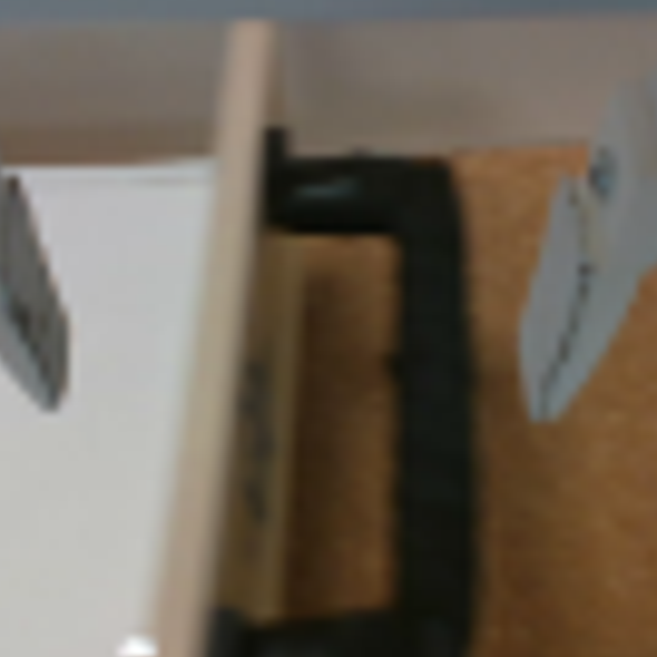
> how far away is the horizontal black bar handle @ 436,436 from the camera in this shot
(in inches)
Roughly 13.4 in
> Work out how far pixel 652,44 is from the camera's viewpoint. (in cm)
Roughly 57.3 cm
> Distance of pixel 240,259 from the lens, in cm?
Roughly 36.2 cm
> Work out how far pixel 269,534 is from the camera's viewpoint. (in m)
Roughly 0.433 m
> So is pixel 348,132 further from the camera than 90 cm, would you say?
No
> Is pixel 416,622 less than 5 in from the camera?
No
